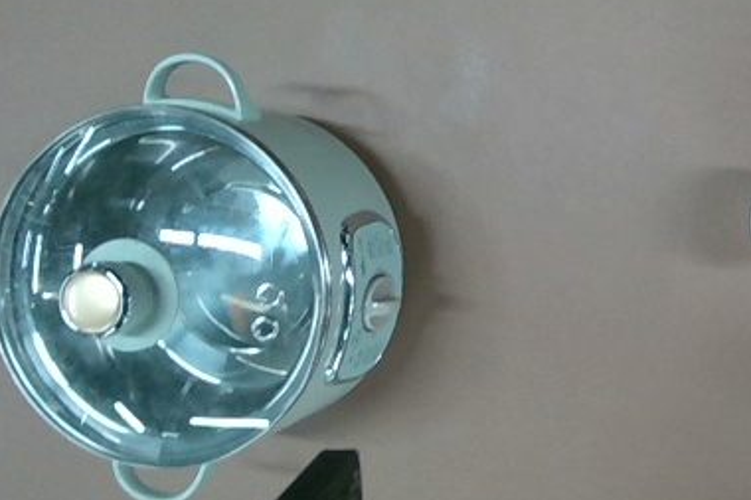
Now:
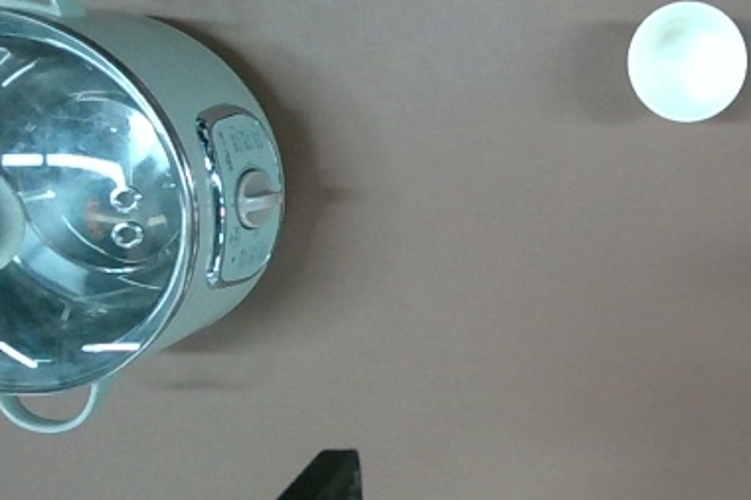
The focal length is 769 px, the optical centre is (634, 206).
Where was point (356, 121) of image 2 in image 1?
[478, 234]
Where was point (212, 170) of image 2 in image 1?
[347, 270]
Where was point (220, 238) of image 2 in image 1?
[344, 335]
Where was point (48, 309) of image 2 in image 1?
[172, 382]
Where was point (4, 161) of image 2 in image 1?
[161, 236]
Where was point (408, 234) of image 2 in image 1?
[510, 348]
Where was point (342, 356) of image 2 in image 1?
[429, 461]
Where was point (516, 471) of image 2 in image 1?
out of view
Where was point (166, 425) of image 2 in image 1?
out of view
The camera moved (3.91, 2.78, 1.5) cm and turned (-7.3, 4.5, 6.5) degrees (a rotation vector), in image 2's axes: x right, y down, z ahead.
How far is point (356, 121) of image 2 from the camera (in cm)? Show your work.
Same point in image 1: (478, 234)
Lens distortion: small
With the camera's turn undone = (478, 234) rotated by (7.3, -4.5, -6.5) degrees = (412, 157)
Disparity in x = 412 − 356 = 56 px
Pixels from centre = 412 − 634 = -222 px
Depth = (focal length × move right − pixels from centre × move ahead) / disparity = (769 × 3.91 − (-222) × 1.5) / 56 = (3006.79 − (-333)) / 56 = 3339.79 / 56 = 59.6 cm
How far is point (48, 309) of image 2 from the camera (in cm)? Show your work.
Same point in image 1: (172, 382)
Lens distortion: too large to triangulate
Depth by eye ≈ 53.1 cm
